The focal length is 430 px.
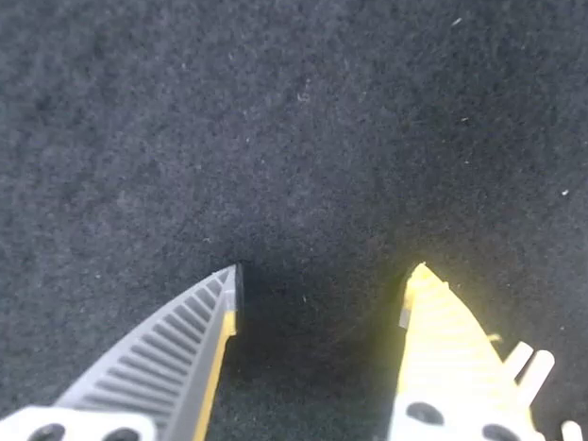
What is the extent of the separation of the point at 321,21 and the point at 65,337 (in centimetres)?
11.3

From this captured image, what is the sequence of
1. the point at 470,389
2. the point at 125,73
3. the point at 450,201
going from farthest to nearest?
the point at 450,201
the point at 125,73
the point at 470,389

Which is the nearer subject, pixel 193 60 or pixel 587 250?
pixel 193 60

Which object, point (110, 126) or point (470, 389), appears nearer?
point (470, 389)

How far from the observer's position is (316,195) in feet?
0.412

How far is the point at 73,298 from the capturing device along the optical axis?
0.394ft

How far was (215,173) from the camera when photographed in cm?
11.8

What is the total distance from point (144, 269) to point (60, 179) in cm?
3.3

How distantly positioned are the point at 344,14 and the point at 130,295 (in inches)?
3.82

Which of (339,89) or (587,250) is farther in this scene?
(587,250)

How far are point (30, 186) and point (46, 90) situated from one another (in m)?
0.025

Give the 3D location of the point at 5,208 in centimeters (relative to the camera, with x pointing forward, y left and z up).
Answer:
(11.1, 7.6, 0.3)

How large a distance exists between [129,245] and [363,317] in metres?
0.076

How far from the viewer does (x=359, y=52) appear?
0.382ft

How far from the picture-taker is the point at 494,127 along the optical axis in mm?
130

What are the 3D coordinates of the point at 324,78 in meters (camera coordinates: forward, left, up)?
(0.116, -0.008, 0.038)

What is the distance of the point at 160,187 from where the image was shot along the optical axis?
0.116 meters

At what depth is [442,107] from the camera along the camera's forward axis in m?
0.125

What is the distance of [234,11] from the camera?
0.108 meters

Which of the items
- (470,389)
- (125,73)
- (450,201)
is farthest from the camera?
(450,201)

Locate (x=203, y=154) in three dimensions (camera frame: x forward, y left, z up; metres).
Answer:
(0.116, 0.025, 0.018)

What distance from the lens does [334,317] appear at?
13.8 cm

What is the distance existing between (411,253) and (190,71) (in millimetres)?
85
